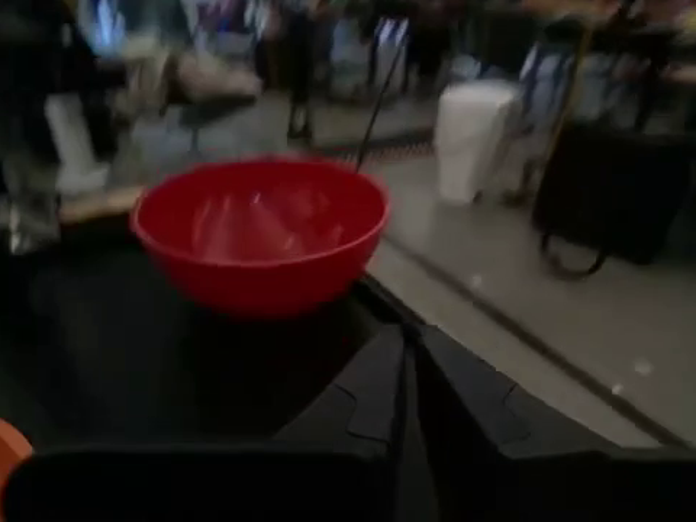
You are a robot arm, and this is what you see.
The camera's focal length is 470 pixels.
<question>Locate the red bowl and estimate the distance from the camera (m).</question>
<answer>(260,231), 0.56 meters</answer>
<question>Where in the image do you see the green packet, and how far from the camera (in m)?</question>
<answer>Not in the image</answer>
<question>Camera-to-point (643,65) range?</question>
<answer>About 2.21 meters</answer>
